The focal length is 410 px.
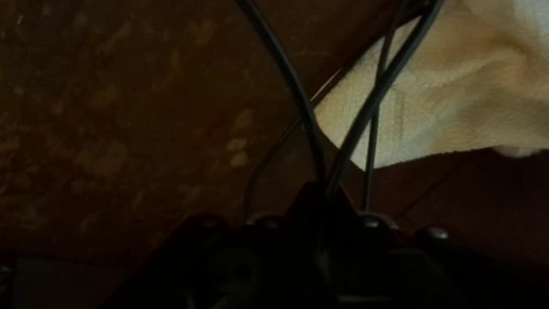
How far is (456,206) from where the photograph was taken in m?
0.47

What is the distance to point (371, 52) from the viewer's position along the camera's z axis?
0.30 meters

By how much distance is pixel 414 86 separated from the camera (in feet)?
1.04

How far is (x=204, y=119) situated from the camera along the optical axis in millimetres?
295

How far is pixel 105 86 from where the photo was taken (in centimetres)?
24.8

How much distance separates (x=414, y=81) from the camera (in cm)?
31.3

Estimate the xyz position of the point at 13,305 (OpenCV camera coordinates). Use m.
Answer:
(-0.190, 0.110, 0.290)

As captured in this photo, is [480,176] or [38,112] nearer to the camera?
[38,112]

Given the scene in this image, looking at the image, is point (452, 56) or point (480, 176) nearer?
point (452, 56)

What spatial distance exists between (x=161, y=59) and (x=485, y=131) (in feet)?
0.82

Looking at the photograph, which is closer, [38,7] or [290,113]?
[38,7]

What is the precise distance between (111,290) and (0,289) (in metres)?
0.09

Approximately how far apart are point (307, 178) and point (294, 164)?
2.7 centimetres

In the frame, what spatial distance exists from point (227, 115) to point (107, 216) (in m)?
0.13

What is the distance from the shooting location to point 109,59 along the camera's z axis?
0.24 m

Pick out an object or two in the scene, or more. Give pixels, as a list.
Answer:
- thin black cable (276, 51)

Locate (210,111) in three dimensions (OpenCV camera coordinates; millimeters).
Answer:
(-46, -31, 292)

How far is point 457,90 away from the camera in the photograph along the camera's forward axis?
1.055ft
